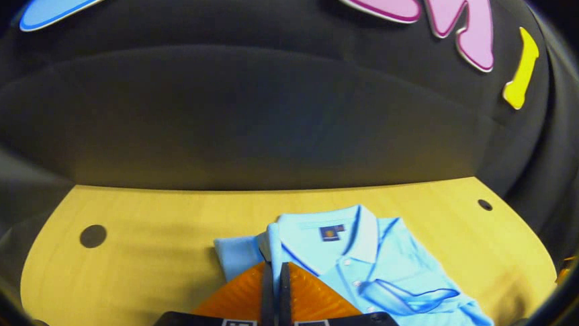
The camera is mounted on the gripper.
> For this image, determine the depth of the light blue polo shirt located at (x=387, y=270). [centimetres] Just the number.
22.2
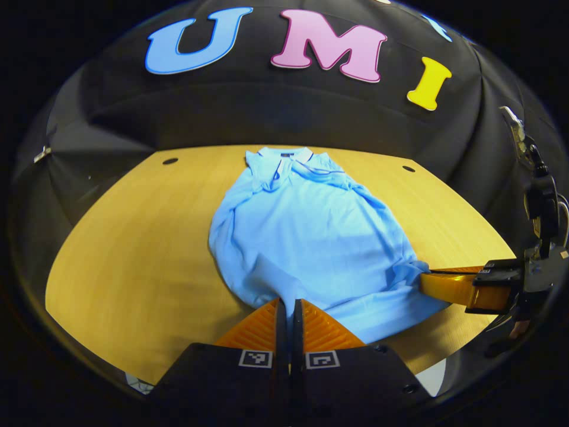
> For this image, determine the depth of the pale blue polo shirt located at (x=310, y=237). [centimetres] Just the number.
27.7
